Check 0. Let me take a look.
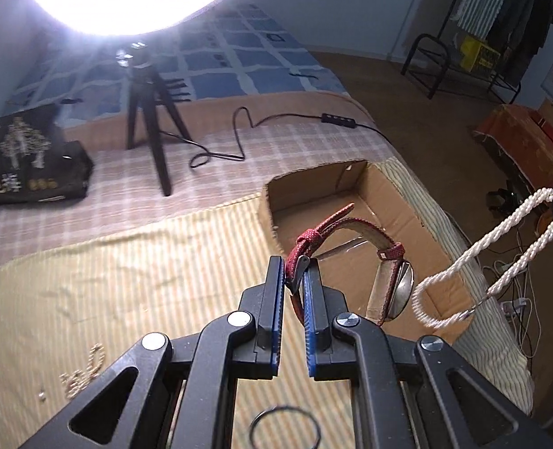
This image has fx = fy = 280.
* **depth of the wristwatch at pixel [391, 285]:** 119 mm
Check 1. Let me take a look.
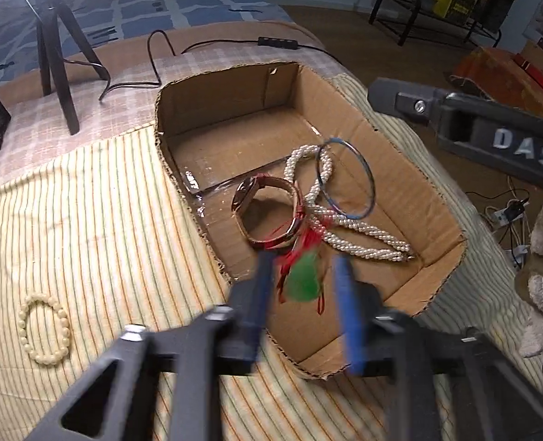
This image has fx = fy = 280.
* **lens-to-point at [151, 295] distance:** 199 mm
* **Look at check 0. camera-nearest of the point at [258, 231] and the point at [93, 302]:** the point at [93, 302]
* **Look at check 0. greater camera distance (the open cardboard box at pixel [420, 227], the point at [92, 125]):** the point at [92, 125]
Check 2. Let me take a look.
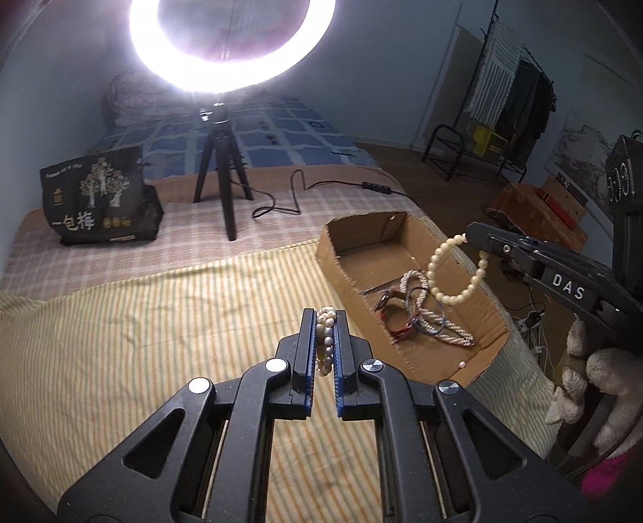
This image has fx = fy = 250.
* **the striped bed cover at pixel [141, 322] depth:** 231 mm
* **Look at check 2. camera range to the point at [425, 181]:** 1558 mm
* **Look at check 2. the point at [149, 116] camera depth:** 724 mm
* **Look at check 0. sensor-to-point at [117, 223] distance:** 318 mm
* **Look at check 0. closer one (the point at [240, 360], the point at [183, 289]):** the point at [240, 360]
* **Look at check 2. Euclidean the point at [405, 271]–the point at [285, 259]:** 185 mm
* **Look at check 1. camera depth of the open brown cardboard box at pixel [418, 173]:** 217 mm
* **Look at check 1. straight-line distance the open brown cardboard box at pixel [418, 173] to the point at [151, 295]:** 238 mm
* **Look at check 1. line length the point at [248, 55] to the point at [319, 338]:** 401 mm
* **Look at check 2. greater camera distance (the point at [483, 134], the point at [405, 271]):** the point at [483, 134]
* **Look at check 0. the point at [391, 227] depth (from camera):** 357 mm
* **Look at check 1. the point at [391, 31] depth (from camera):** 1377 mm
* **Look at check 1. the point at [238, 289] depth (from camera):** 99 mm
